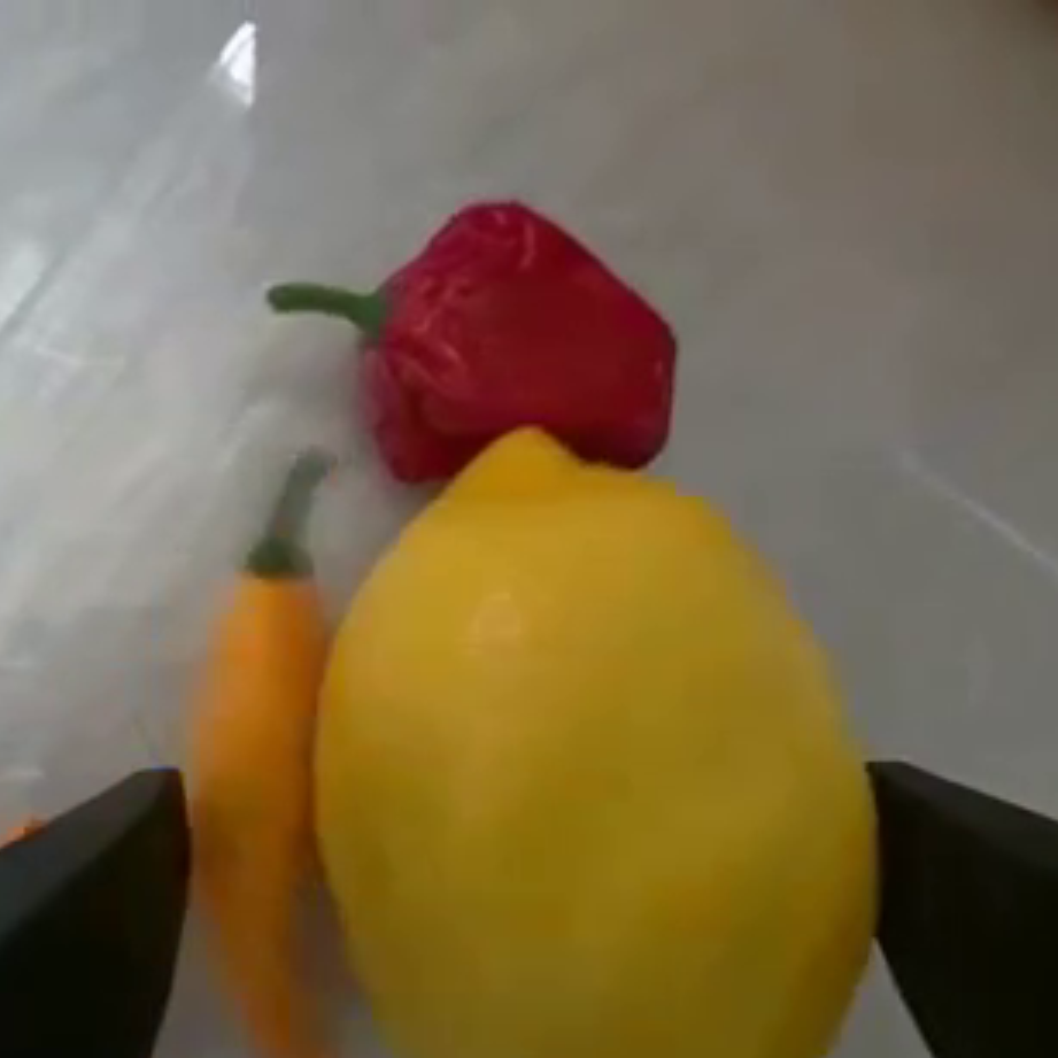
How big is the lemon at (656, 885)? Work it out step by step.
True span ≈ 5.4 cm
Edge pixels: (362, 591), (825, 1054)
Apparent span = √((825 - 362)² + (1054 - 591)²) = 655 px
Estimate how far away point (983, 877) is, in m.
0.083
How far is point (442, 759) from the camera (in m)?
0.086
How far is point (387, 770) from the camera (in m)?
0.089
